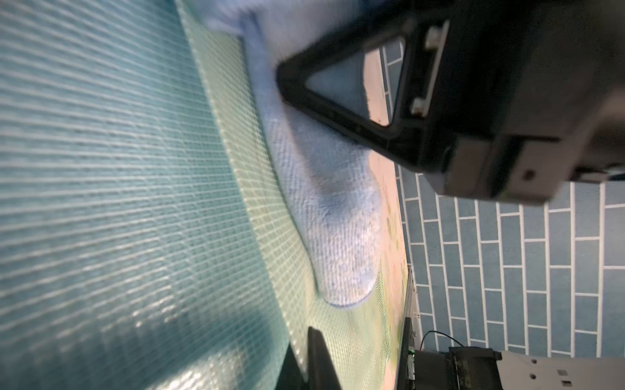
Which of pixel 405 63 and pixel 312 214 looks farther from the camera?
pixel 312 214

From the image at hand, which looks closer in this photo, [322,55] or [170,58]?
[170,58]

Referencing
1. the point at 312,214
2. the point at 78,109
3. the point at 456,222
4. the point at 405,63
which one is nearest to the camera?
the point at 78,109

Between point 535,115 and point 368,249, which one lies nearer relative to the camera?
point 535,115

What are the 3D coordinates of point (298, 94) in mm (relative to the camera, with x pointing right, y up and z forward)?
(-4, 47, 98)

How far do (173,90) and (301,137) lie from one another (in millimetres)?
59

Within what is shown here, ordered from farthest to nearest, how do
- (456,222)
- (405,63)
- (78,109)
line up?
1. (456,222)
2. (405,63)
3. (78,109)

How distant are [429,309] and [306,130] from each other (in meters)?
0.754

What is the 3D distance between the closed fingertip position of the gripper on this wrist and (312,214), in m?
0.049

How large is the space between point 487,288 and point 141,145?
2.537 ft

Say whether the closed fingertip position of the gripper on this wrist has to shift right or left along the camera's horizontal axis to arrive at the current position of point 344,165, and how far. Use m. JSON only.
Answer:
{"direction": "right", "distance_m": 0.019}

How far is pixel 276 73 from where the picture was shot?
9.5 cm

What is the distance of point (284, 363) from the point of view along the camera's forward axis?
0.233 ft

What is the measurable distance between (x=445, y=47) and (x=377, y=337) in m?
0.259

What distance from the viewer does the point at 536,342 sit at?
556 mm

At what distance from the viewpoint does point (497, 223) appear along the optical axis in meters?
0.536

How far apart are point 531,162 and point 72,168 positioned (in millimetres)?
122

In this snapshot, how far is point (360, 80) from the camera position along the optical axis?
101 millimetres

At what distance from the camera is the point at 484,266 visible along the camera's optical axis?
571 millimetres

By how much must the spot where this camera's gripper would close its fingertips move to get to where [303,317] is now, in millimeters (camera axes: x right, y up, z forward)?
(-1, 3, 6)

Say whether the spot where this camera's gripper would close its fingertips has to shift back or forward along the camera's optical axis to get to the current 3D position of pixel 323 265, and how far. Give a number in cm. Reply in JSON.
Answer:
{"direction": "forward", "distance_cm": 2.5}

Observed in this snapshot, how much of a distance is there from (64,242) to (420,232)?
701 millimetres

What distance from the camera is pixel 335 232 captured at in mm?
114

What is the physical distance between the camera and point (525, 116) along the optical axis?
63mm

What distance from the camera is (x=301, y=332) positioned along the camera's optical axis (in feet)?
0.294

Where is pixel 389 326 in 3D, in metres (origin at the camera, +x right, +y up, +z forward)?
(0.123, -0.167, 0.324)

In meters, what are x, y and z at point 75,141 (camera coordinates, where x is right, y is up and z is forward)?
(-0.049, 0.013, 0.047)
